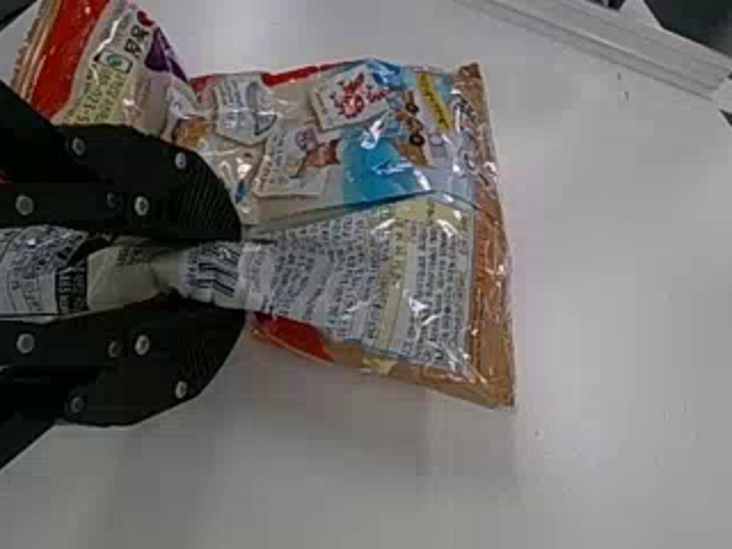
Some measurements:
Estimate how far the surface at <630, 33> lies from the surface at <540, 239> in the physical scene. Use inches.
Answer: 14
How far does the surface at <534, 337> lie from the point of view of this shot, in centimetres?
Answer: 25
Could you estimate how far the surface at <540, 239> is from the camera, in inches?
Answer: 12
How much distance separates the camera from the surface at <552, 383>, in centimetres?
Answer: 23
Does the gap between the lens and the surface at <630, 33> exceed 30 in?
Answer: No
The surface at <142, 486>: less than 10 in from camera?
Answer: Yes
